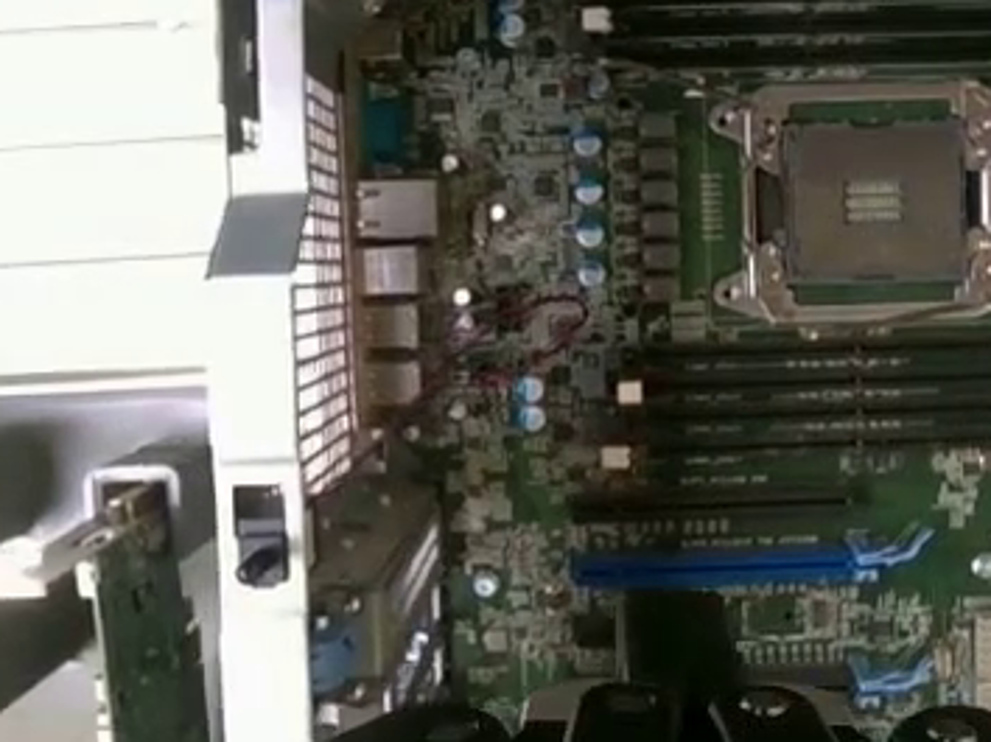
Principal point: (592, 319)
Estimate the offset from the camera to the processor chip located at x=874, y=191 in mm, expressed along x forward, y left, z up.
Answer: (355, -90, 41)
